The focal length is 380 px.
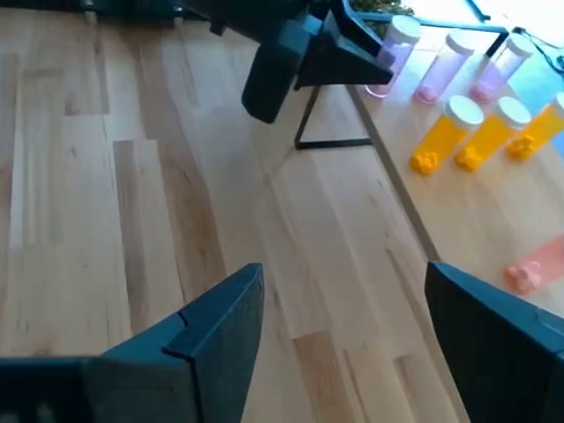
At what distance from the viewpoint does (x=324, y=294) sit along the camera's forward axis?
1.260 feet

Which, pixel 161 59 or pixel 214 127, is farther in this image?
pixel 161 59

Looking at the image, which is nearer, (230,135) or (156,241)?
(156,241)

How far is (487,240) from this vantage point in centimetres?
27.2

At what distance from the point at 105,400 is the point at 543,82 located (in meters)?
3.063

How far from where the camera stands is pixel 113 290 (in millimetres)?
345

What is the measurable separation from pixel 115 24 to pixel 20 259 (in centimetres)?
33.9

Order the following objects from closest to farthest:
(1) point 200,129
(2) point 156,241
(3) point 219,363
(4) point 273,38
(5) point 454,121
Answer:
(3) point 219,363 < (5) point 454,121 < (4) point 273,38 < (2) point 156,241 < (1) point 200,129

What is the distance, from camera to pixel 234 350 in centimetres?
7.8

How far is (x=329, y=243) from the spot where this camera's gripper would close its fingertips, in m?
0.312

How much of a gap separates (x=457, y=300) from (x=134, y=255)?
0.333 metres

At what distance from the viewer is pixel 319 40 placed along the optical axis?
0.277m

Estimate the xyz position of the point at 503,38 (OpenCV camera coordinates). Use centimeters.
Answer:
(23.6, -18.5, 38.4)

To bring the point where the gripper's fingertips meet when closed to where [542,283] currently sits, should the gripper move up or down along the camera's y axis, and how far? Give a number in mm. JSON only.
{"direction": "down", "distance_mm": 33}

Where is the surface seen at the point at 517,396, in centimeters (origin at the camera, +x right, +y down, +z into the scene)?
(4.1, 3.3, 6.3)

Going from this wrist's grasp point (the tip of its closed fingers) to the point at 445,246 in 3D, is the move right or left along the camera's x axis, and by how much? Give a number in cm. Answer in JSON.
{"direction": "right", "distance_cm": 9.6}

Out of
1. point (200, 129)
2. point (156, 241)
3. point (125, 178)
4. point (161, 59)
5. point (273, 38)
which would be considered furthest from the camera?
point (161, 59)

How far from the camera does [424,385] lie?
356 millimetres

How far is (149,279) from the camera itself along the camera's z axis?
0.357 metres

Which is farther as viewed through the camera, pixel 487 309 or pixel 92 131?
pixel 92 131

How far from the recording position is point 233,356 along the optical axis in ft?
0.255

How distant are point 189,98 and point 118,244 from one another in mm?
210

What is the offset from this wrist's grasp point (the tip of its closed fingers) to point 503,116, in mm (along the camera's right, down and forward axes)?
(139, -87, 153)

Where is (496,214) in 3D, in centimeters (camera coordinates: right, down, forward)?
(17.0, 0.2, 28.8)

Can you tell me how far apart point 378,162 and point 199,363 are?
46.7 cm

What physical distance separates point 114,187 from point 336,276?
243mm

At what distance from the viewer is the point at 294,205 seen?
1.422 ft
